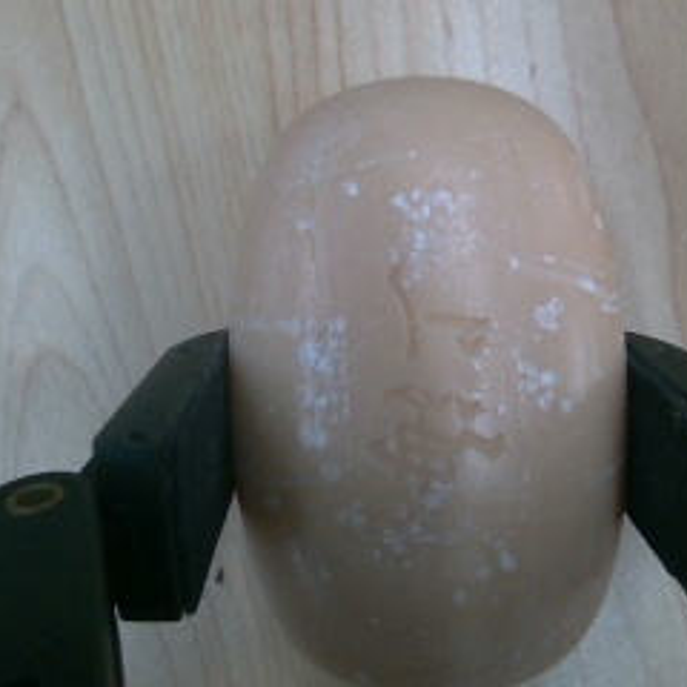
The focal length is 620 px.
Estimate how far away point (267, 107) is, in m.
0.11
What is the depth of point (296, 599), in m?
0.08
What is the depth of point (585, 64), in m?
0.11
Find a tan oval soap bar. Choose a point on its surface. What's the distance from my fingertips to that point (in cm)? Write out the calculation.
Where the fingertips would meet: at (419, 391), depth ≈ 11.2 cm
Tan oval soap bar: at (427, 353), depth ≈ 7.2 cm
Forward = object depth − fingertip depth = 7.2 − 11.2 = -4.0 cm
Right of the fingertips ≈ -0.2 cm
Down from the fingertips ≈ -0.7 cm
Distance = √(forward² + right² + down²) = √((-4.0)² + (-0.2)² + (-0.7)²) = 4.1 cm
